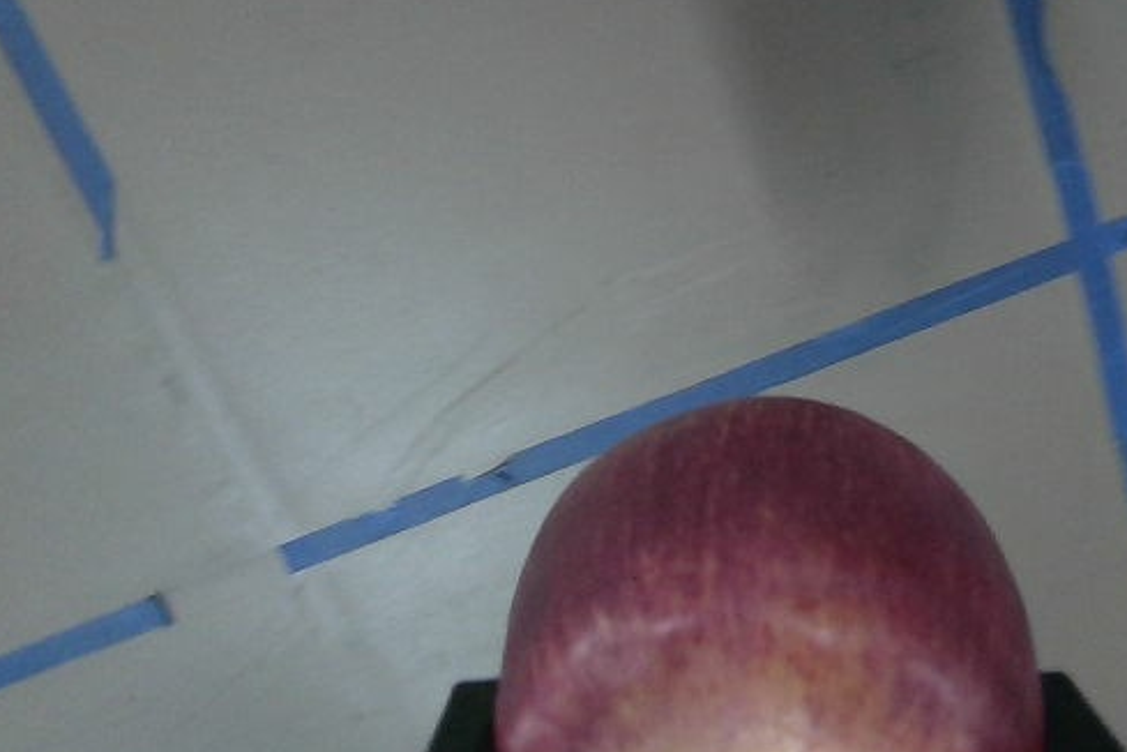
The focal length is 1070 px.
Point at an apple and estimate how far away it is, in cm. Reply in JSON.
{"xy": [773, 683], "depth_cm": 12.0}
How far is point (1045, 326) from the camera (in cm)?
31.1
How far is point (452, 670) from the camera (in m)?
0.334
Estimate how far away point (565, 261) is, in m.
0.295
